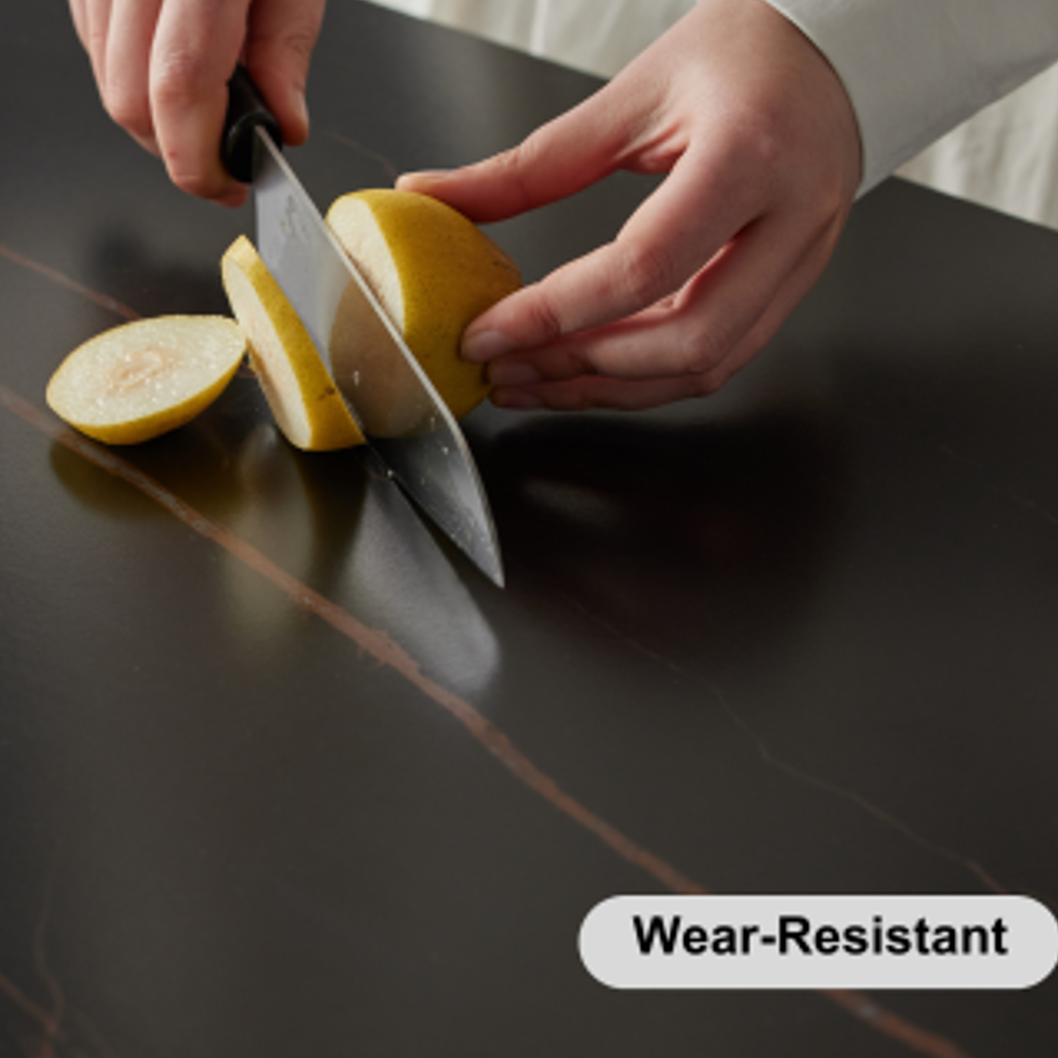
**Question:** From where this photo was taken, how far away is the knife?
**Answer:** roughly 83.3 centimetres

